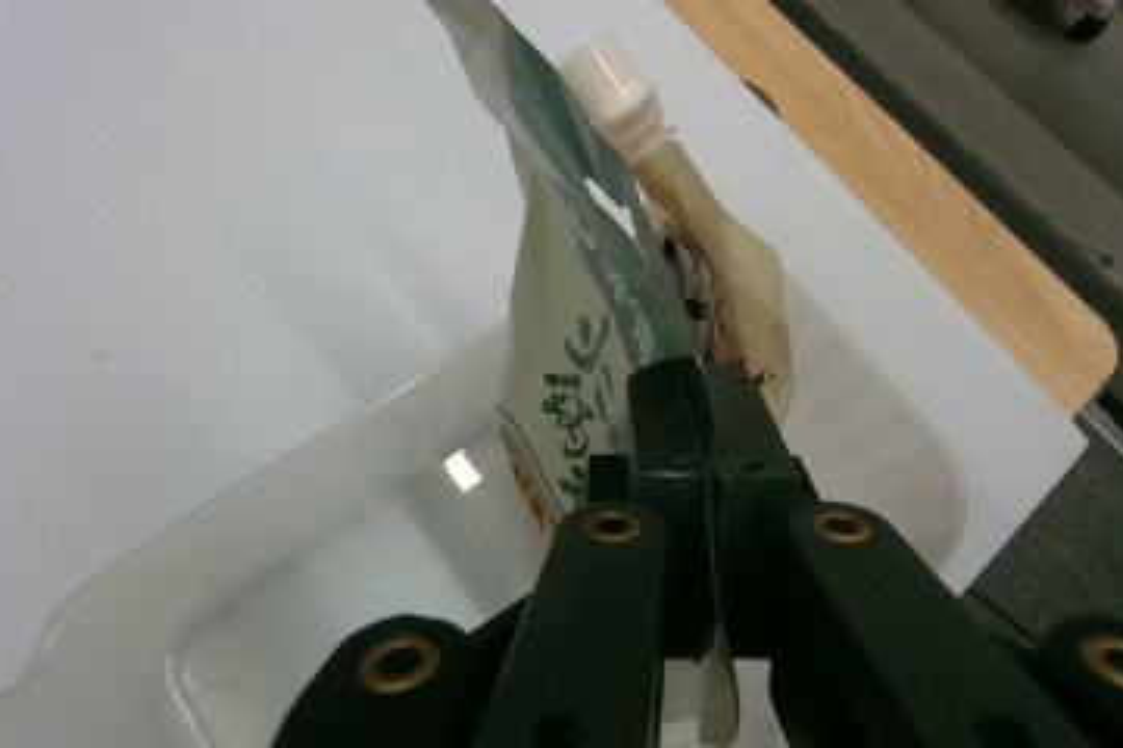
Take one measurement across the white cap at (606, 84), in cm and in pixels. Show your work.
Real span: about 2.5 cm
Edges: (579, 47), (651, 145)
Span in pixels = sqrt((651 - 579)^2 + (145 - 47)^2) = 122 px
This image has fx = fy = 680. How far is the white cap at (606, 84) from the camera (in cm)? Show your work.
Depth = focal length * real span / span in pixels = 680 * 2.5 / 122 = 13.9 cm
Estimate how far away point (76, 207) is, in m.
0.275
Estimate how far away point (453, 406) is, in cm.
25.1
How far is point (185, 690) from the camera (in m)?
0.217
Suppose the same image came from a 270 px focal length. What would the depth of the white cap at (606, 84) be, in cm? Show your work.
Depth = focal length * real span / span in pixels = 270 * 2.5 / 122 = 5.5 cm
